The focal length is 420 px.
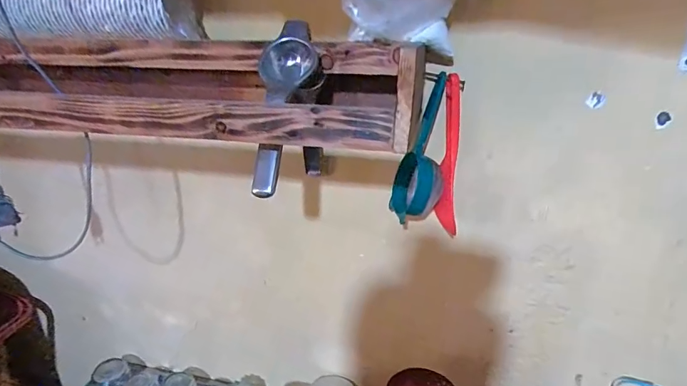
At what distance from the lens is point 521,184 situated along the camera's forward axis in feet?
1.842

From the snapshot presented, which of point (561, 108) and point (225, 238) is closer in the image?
point (561, 108)

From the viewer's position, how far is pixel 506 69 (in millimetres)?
512

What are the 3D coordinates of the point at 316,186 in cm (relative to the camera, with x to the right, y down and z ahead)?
(-4.1, -1.0, 62.2)

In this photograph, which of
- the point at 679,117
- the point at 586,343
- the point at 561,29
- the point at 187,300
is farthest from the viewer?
the point at 187,300

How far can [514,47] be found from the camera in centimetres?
50.2

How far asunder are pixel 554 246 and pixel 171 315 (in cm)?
67.5

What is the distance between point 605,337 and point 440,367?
24.7 cm

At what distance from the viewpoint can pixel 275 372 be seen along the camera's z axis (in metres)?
0.786

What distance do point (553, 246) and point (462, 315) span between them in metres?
0.172

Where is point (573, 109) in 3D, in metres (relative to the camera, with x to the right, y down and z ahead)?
(0.278, -0.101, 0.518)

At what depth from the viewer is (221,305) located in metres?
0.757

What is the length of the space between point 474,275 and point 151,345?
659 mm

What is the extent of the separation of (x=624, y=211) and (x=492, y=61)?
0.257 meters

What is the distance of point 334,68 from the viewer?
47.5 centimetres

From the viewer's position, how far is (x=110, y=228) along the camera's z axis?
2.425 feet

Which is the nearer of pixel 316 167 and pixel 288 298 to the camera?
pixel 316 167

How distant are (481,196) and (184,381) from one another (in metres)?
0.608

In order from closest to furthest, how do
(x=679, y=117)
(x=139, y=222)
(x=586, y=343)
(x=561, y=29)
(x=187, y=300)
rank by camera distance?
1. (x=679, y=117)
2. (x=561, y=29)
3. (x=586, y=343)
4. (x=139, y=222)
5. (x=187, y=300)

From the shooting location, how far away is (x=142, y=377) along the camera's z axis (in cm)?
77.6

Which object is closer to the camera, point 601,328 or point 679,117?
point 679,117

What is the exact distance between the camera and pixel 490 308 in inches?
25.17

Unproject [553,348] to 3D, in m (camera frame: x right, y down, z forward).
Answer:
(0.318, 0.237, 0.644)
